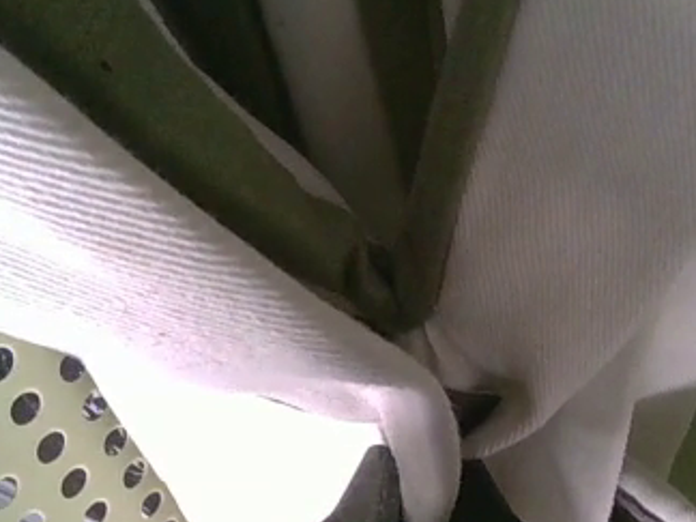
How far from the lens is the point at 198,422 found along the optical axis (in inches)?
8.15

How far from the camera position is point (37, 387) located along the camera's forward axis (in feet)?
0.683

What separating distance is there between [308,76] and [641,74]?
58 millimetres

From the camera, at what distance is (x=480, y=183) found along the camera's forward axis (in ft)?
0.353

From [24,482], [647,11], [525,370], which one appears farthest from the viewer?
[24,482]

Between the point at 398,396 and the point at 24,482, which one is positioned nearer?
the point at 398,396

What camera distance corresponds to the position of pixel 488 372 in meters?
0.116

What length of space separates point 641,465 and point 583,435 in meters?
0.032

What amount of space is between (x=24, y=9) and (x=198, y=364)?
42 mm

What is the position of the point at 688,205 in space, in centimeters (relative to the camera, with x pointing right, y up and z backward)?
(4.3, 0.7, -10.4)

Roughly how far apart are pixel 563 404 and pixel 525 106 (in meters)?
0.048

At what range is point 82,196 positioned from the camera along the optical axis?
8.8 centimetres

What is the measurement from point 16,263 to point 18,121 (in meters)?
0.018

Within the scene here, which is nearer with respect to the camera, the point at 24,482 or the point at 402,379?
the point at 402,379

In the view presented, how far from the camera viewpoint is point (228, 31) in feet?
0.453

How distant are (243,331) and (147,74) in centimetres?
3.2

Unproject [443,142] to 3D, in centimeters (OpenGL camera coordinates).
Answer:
(1.2, 1.5, -11.0)

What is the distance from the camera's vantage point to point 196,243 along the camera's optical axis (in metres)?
0.091

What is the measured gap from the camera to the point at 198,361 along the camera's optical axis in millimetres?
101

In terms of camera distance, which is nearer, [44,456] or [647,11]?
[647,11]

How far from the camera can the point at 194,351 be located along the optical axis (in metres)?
0.100

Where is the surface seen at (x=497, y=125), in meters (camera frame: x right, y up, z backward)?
(0.018, 0.016, -0.104)

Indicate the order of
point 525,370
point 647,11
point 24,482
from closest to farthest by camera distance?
1. point 647,11
2. point 525,370
3. point 24,482
